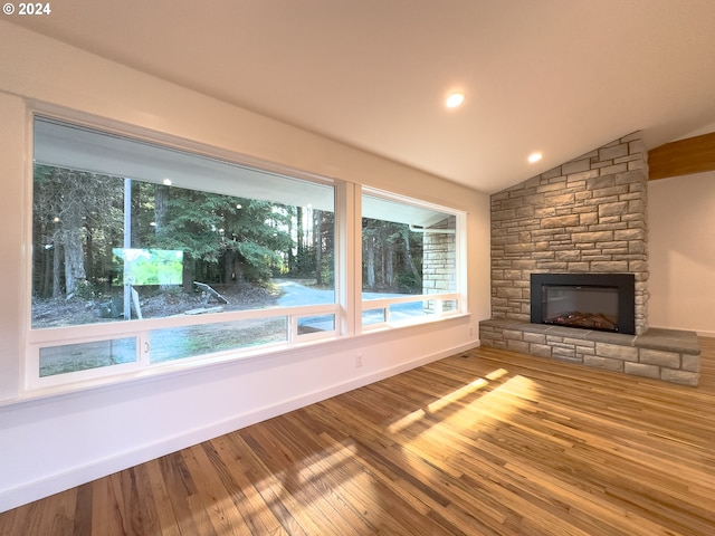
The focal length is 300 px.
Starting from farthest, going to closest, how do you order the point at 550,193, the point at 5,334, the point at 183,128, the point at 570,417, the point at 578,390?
the point at 550,193
the point at 578,390
the point at 570,417
the point at 183,128
the point at 5,334

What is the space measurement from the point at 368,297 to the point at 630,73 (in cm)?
321

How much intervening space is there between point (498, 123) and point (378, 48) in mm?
1684

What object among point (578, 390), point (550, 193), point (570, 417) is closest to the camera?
point (570, 417)

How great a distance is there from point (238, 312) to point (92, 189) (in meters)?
1.26

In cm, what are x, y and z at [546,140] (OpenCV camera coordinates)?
(228, -154, 356)

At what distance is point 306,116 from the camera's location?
2514 millimetres

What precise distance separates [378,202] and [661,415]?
3286 millimetres

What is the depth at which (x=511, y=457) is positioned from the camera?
1.96 m

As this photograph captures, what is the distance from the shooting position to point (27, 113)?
5.44 feet

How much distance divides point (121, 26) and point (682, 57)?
166 inches

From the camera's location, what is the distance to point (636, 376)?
3.45 metres

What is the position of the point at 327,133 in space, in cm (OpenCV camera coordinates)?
(-28, -126, 277)

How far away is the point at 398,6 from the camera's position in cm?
173

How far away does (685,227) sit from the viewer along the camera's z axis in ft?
16.6

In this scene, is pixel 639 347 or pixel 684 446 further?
pixel 639 347

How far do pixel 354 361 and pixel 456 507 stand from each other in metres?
1.67

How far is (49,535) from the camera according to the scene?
1.39 m

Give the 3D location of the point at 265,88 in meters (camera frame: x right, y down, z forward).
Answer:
(-0.68, -1.32, 2.17)

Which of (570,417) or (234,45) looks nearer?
(234,45)

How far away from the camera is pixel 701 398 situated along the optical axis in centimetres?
285

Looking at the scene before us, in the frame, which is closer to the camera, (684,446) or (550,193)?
(684,446)

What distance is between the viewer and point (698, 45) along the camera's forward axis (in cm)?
243
